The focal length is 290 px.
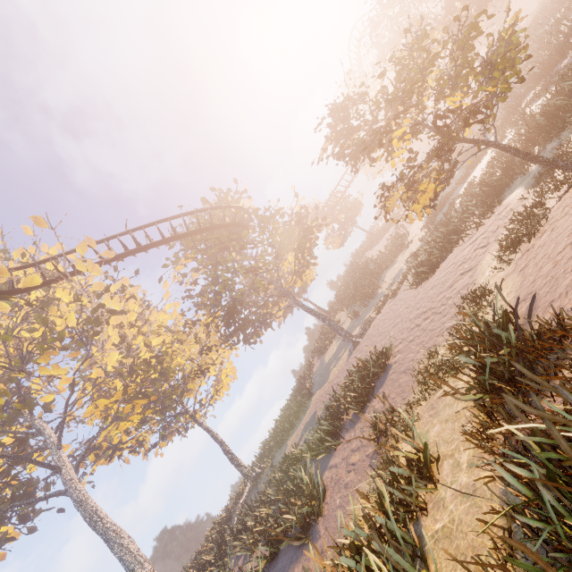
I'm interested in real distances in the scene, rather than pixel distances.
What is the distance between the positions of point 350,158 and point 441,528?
403 inches

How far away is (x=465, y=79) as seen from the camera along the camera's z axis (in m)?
6.78

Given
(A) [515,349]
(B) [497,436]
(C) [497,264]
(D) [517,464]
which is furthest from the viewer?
(C) [497,264]

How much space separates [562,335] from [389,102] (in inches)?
243

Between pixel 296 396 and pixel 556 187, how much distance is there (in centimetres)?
2845

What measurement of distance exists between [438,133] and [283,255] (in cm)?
1878

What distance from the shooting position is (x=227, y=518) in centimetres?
2391

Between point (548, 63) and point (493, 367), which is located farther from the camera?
point (548, 63)

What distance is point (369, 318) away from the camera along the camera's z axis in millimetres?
23406

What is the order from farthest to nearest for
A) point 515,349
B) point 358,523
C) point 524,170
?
point 524,170
point 358,523
point 515,349

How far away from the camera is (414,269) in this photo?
774 inches

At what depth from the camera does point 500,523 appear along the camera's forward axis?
355 cm

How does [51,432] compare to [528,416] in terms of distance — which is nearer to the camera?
[528,416]

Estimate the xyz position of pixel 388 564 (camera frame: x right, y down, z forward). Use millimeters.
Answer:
(1515, 4122, 4234)

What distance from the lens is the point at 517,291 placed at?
7328 mm

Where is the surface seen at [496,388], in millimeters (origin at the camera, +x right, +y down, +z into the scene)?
(3812, 1853, 5180)

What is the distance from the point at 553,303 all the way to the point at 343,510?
743 cm

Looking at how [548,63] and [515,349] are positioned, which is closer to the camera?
[515,349]

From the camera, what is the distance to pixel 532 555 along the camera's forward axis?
2.04m

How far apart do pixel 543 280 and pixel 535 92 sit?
21.1 m

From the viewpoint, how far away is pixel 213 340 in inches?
1037

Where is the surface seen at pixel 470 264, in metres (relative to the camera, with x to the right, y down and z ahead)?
(7.56, -0.90, 11.71)

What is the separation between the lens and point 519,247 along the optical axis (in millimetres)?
8695
